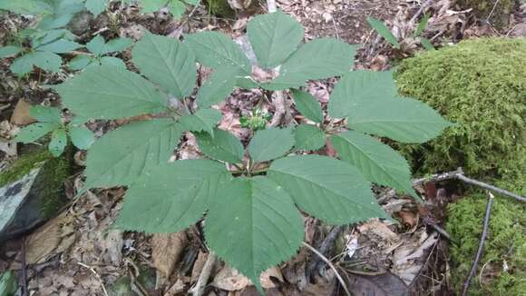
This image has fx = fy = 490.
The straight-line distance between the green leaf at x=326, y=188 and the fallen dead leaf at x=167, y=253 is 11.9 in.
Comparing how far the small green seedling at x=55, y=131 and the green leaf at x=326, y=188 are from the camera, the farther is the small green seedling.
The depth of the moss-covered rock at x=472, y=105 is 25.7 in.
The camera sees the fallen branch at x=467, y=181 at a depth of 23.7 in.
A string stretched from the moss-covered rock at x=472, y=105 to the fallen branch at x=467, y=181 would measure 4.5 in.
